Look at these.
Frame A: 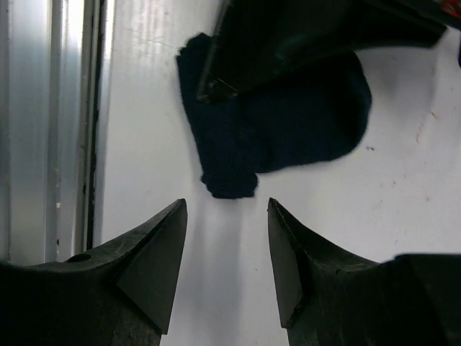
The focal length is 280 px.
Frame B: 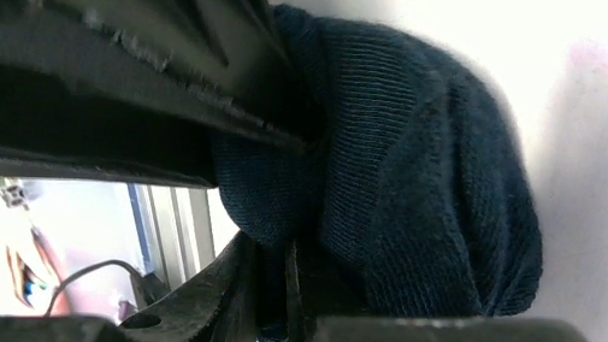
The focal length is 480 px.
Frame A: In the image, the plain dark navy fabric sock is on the right.
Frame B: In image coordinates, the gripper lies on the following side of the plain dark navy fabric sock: left.
